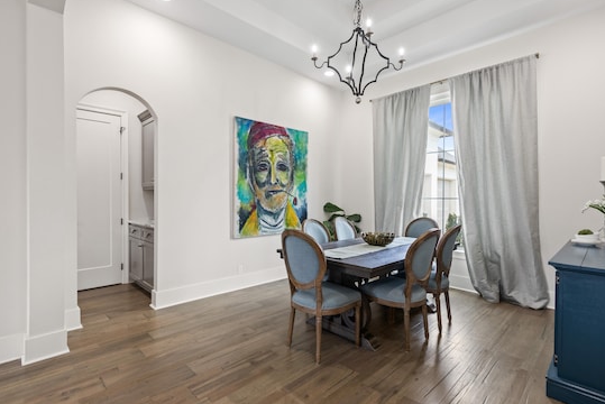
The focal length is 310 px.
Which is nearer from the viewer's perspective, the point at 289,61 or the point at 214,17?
the point at 214,17

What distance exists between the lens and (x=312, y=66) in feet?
15.2

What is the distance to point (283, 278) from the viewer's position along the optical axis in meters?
4.63

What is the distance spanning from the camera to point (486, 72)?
3785 millimetres

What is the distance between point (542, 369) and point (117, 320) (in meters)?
3.68

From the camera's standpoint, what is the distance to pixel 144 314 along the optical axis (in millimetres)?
3251

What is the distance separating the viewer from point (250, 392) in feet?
6.50

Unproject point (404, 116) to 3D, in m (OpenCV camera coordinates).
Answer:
(1.54, -1.30, 4.59)

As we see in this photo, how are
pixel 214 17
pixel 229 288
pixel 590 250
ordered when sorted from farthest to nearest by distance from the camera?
pixel 229 288 → pixel 214 17 → pixel 590 250

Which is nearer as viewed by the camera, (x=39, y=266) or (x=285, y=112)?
(x=39, y=266)

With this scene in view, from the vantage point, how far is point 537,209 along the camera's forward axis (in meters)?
3.49

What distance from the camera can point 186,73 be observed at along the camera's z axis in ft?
11.8

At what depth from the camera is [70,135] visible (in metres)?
2.85

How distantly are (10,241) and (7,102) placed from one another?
1.08 metres

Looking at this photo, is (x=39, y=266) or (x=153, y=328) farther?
(x=153, y=328)

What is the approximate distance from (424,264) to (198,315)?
2307 mm

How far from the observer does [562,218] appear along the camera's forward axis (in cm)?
337

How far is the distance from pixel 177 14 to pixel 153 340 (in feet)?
11.0

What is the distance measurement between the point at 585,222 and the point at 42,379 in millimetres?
5022

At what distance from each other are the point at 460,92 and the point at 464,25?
0.80m

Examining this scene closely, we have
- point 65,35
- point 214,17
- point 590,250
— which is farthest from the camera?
point 214,17

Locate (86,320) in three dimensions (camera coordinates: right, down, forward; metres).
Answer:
(-2.15, 1.18, 3.08)

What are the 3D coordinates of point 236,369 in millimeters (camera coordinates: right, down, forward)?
(-480, 1211, 2236)
